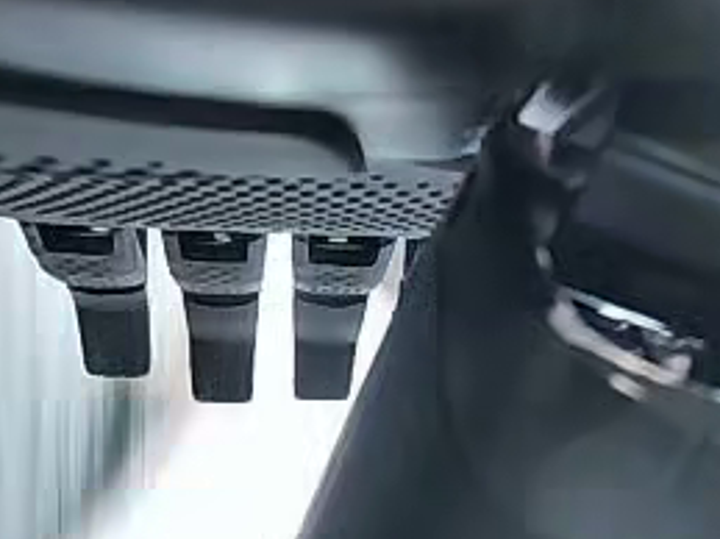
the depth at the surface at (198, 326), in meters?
0.171 m

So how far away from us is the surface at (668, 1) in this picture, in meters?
0.054 m

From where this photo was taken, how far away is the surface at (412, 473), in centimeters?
6.1 cm

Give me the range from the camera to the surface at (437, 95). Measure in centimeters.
6.1 cm

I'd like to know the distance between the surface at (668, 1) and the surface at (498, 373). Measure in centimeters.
2.5 cm

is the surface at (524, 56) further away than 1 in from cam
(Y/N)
Y

